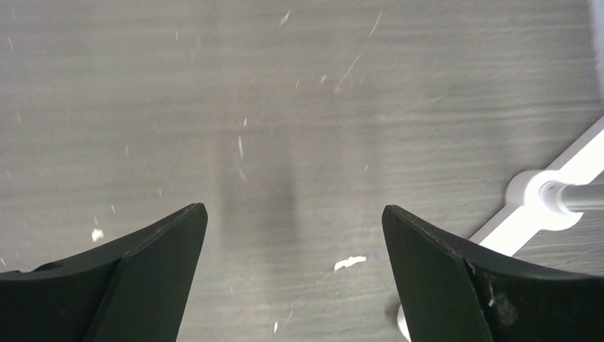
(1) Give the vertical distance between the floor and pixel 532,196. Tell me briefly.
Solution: Its height is 2.6 cm.
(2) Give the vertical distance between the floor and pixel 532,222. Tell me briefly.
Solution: It's 2.2 cm up.
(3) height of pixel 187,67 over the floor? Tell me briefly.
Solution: Its height is 0.0 cm.
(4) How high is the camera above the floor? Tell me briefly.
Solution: It's 29.4 cm up.
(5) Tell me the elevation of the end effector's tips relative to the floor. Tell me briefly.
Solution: I'd estimate 14.4 cm.
